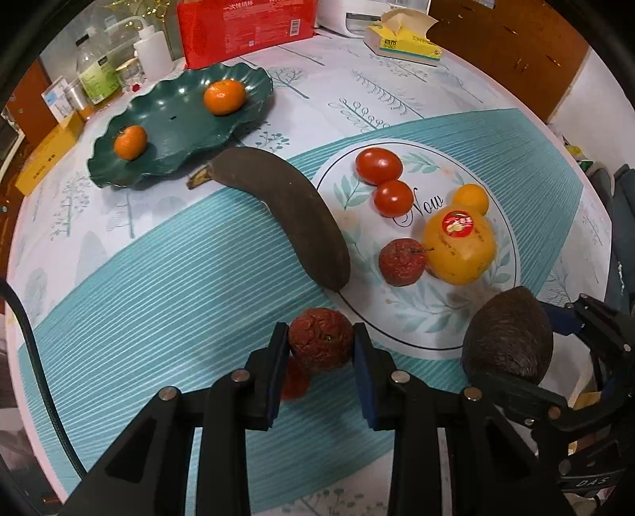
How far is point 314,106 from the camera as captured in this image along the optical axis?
230 mm

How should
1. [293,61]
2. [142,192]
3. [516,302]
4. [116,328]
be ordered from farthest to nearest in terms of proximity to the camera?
[293,61] → [142,192] → [116,328] → [516,302]

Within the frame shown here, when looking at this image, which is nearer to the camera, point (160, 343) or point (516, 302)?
point (516, 302)

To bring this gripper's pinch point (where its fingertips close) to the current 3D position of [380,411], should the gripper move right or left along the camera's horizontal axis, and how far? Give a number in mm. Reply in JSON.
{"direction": "right", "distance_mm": 20}

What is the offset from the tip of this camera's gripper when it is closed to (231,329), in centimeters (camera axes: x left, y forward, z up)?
(5.3, 1.5, -0.4)

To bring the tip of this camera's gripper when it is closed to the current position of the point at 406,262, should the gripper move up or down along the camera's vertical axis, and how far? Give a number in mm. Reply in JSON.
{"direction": "up", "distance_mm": 38}

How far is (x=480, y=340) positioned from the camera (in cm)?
9.9

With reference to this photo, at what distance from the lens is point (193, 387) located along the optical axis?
0.130 metres

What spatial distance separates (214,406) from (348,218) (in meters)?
0.151

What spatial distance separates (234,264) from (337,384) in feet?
0.340

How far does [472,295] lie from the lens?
15.9cm

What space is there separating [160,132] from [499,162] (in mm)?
412

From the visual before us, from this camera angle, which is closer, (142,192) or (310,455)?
(310,455)

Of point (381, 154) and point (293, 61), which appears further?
point (293, 61)

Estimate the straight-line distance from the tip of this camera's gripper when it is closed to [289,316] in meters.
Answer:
0.026

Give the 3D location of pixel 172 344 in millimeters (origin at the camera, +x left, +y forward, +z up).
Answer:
(97, 139, -51)

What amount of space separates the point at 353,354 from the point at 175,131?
27.8 centimetres

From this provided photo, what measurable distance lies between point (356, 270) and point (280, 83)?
273 mm

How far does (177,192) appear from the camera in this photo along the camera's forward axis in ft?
0.599

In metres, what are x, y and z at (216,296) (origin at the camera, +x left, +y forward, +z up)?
(0.066, 0.153, -0.018)

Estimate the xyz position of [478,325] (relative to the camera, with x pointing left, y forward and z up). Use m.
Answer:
(-0.084, 0.104, -0.029)

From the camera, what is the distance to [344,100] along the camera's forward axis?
239 mm

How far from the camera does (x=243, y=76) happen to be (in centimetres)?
23.5

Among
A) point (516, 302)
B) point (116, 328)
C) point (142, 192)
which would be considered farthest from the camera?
point (142, 192)

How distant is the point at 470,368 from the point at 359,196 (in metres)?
0.145

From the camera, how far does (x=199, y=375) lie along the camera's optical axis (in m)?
0.133

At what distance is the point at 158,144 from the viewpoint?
0.201 meters
